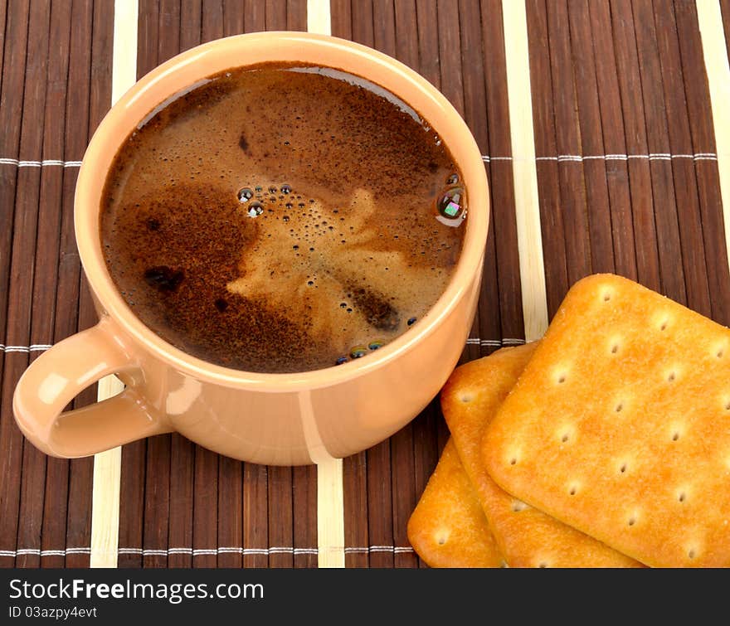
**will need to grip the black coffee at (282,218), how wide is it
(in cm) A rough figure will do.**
roughly 8 cm

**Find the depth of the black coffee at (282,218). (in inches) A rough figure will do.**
That's 14 in.

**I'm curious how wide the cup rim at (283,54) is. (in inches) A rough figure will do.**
Maybe 3 in.

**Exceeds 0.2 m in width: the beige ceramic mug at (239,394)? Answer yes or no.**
No

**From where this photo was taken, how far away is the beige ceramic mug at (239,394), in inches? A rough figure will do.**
Roughly 13 in from the viewpoint.

